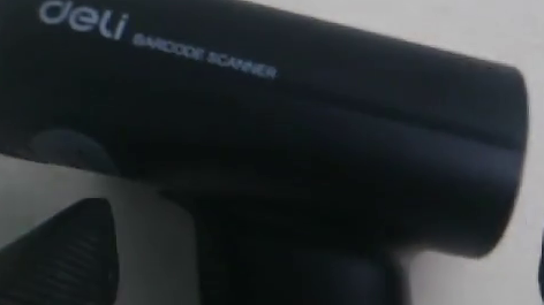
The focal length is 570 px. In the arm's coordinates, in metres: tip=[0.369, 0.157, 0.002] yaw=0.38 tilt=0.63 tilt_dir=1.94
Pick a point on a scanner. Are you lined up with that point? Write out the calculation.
Scanner: pixel (250, 107)
Going straight down, the gripper lands at: (325, 233)
Gap right in the picture ≈ -0.013 m
Gap up in the picture ≈ 0.019 m
Picture right, in the arm's axes = (cos(yaw), sin(yaw)) = (cos(0.38), sin(0.38)) = (0.929, 0.371)
Picture up, in the arm's axes = (-sin(yaw), cos(yaw)) = (-0.371, 0.929)
Move = gap right × picture right + gap up × picture up = -0.013 × (0.929, 0.371) + 0.019 × (-0.371, 0.929) = (-0.019, 0.013) m
Goal = tip + move = (0.369, 0.157) + (-0.019, 0.013) = (0.350, 0.170) m
Length of the move = √((-0.019)² + 0.013²) = 0.023 m
Lined up (within 0.02 m)? 0.023 ≥ 0.02, so no
